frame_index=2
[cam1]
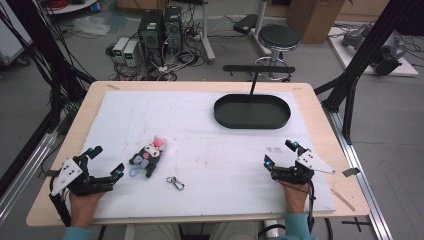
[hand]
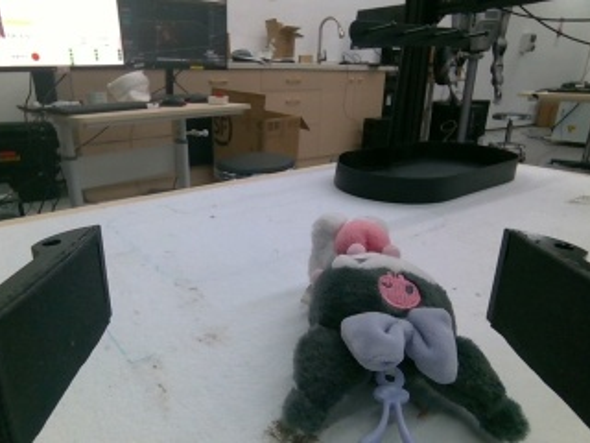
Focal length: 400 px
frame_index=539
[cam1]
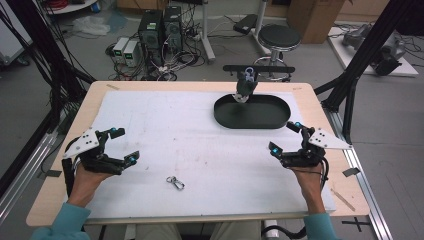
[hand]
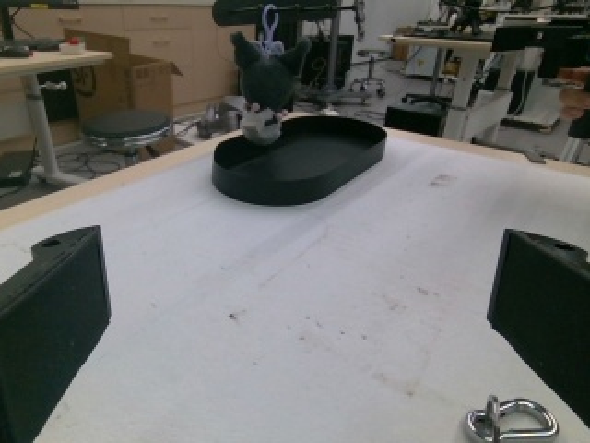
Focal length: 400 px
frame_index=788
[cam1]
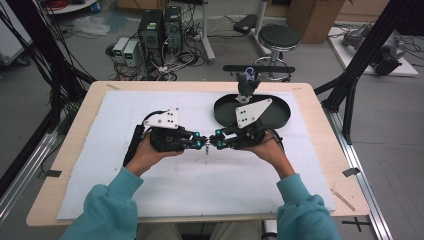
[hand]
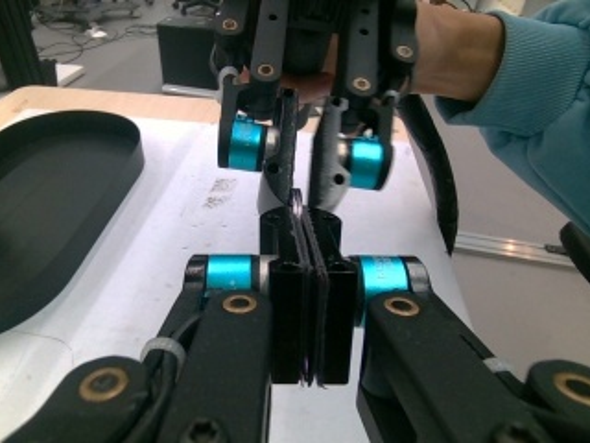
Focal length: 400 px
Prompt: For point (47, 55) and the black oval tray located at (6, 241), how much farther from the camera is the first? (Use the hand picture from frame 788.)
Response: My estimate is 210.4 cm.

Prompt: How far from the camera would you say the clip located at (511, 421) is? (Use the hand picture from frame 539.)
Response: Its depth is about 22.1 cm.

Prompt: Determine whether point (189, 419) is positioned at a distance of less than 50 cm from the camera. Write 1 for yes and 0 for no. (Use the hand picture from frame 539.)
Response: 1

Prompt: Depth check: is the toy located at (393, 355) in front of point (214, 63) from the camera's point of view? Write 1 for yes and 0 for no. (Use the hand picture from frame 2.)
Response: 1

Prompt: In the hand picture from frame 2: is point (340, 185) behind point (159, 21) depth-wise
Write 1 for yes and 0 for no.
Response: 0

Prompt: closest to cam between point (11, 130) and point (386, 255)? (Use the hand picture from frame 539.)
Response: Point (386, 255) is nearer.

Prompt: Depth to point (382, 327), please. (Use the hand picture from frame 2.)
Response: I'd say 15.9 cm.

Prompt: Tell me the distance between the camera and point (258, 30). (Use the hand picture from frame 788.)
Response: Point (258, 30) sits about 13.7 cm away.

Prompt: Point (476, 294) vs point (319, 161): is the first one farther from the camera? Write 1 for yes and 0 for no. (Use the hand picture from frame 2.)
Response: 0

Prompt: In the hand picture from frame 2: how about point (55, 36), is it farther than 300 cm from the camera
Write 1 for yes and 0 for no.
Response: 0

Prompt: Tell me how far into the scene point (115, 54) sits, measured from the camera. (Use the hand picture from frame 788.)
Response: The depth is 253.8 cm.

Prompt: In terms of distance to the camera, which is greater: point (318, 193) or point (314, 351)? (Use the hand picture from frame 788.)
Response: Point (318, 193) is deeper.

